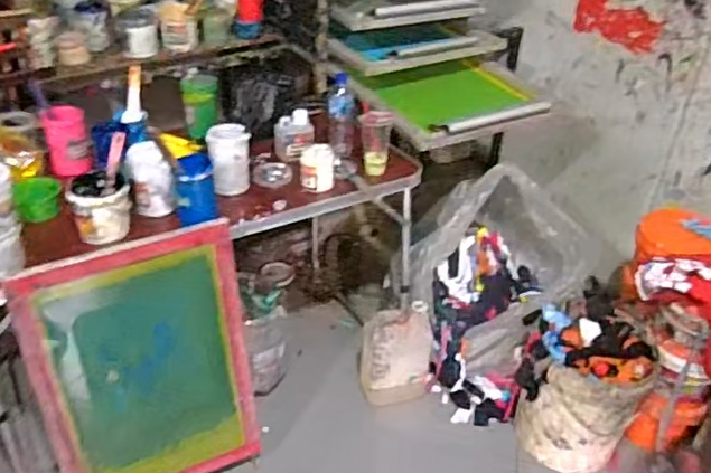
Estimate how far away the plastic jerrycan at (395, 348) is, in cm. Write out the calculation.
Edges: (395, 308), (395, 404)
Physical size ≈ 28.0 cm
Size in pixels = 404 - 308 = 96 px
Focal length ≈ 660 px
Depth = focal length * physical size / size in pixels = 660 * 28.0 / 96 = 192.5 cm
